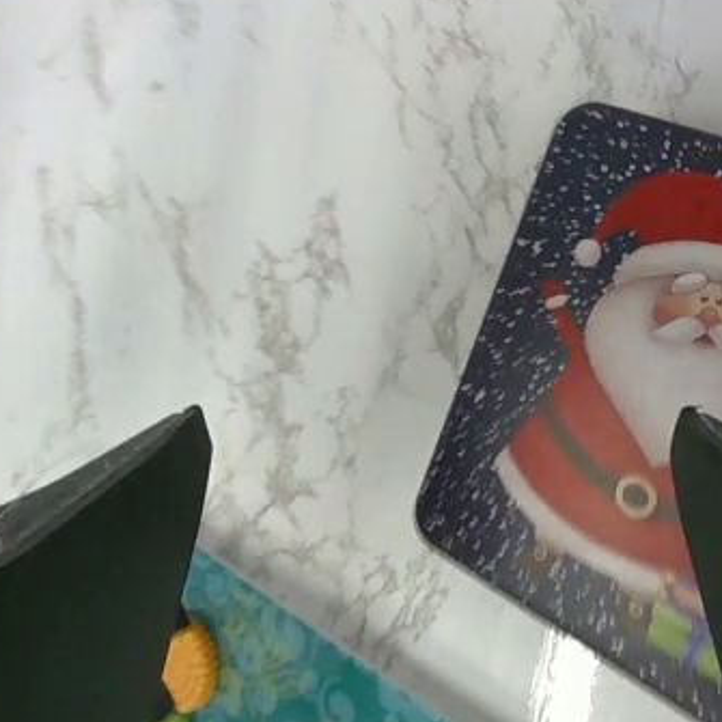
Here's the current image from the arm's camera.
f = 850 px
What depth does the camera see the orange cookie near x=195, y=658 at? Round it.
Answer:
17 inches
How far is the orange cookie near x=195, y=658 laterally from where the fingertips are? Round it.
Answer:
left 5 inches
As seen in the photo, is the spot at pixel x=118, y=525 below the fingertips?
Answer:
yes
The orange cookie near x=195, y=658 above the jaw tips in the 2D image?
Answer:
no
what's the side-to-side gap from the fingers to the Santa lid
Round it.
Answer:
right 3 inches
